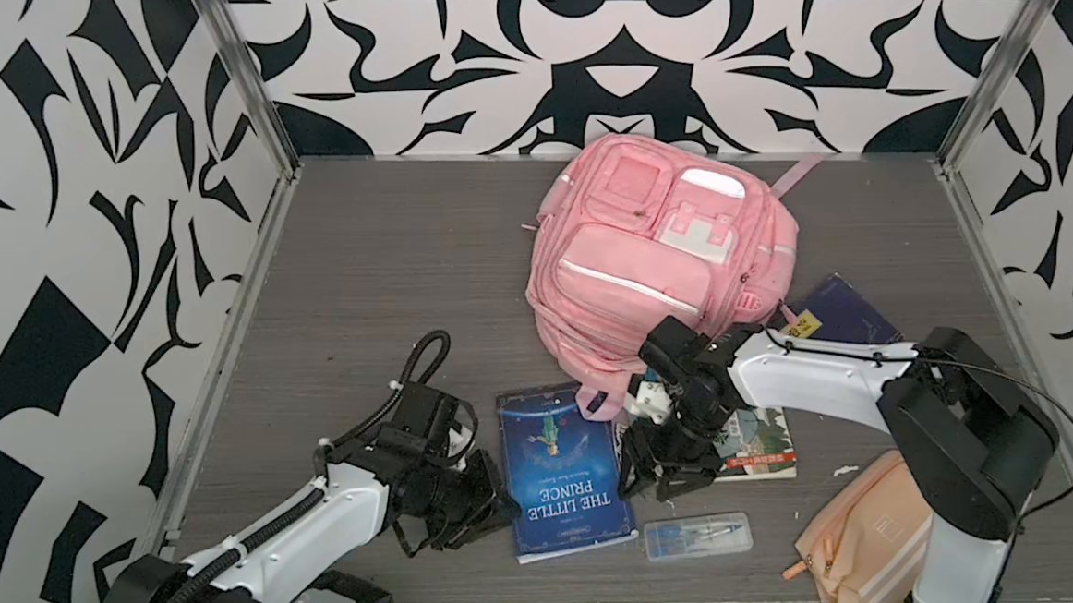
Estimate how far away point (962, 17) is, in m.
1.070
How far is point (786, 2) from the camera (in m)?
1.067
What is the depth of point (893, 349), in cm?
55.3
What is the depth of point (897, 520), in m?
0.834
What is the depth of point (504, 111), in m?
1.208
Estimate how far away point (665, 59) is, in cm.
114.0
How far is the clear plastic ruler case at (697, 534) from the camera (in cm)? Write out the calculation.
Edges: (643, 542), (751, 527)
Actual size: about 13.1 cm
Size in pixels = sqrt((751 - 643)^2 + (542 - 527)^2) = 109 px
Focal length: about 700 px
Depth = focal length * actual size / size in pixels = 700 * 13.1 / 109 = 84.1 cm
